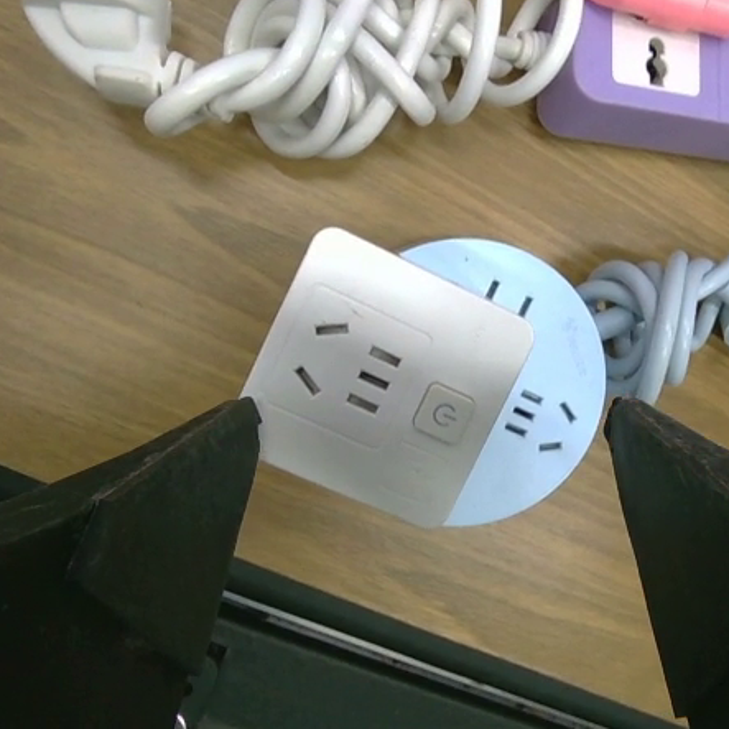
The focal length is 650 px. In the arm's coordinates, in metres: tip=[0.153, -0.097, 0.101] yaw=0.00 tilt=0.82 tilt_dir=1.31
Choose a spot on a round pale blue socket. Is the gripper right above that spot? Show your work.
Round pale blue socket: pixel (547, 425)
Going straight down, the gripper lands at: (426, 407)
Offset right in the picture ≈ 0.054 m
Offset up in the picture ≈ -0.021 m
Picture right, in the arm's axes = (cos(yaw), sin(yaw)) = (cos(0.00), sin(0.00)) = (1.000, 0.000)
Picture up, in the arm's axes = (-sin(yaw), cos(yaw)) = (0.000, 1.000)
Move = offset right · picture right + offset up · picture up = 0.054 · (1.000, 0.000) + (-0.021) · (0.000, 1.000) = (0.054, -0.021) m
New position = tip + move = (0.153, -0.097) + (0.054, -0.021) = (0.207, -0.118) m
Distance to move = √(0.054² + (-0.021)²) = 0.058 m
Lined up (within 0.02 m)? 0.058 ≥ 0.02, so no
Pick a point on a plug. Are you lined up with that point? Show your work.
Plug: pixel (101, 17)
Going straight down, the gripper lands at: (426, 407)
Offset right in the picture ≈ -0.075 m
Offset up in the picture ≈ 0.097 m
Picture right, in the arm's axes = (cos(yaw), sin(yaw)) = (cos(0.00), sin(0.00)) = (1.000, 0.000)
Picture up, in the arm's axes = (-sin(yaw), cos(yaw)) = (0.000, 1.000)
Move = offset right · picture right + offset up · picture up = -0.075 · (1.000, 0.000) + 0.097 · (0.000, 1.000) = (-0.075, 0.097) m
New position = tip + move = (0.153, -0.097) + (-0.075, 0.097) = (0.078, 0.000) m
Distance to move = √((-0.075)² + 0.097²) = 0.123 m
Lined up (within 0.02 m)? 0.123 ≥ 0.02, so no
